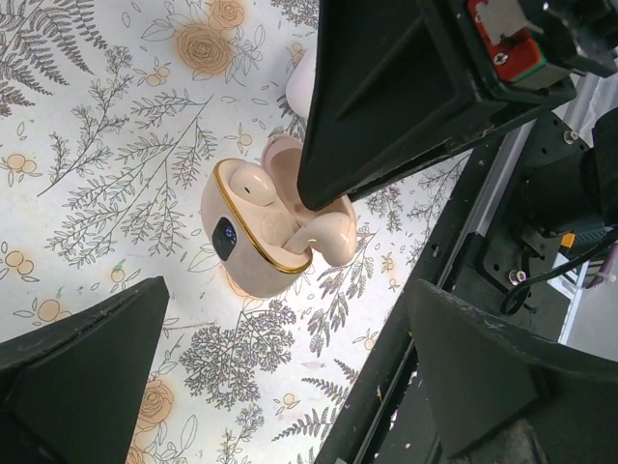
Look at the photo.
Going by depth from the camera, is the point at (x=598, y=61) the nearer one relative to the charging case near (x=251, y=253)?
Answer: Yes
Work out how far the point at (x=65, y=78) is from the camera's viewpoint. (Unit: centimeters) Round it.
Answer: 27 cm
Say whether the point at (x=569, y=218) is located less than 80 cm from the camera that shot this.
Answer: Yes
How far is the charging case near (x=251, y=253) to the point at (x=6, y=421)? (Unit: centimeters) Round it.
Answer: 9 cm
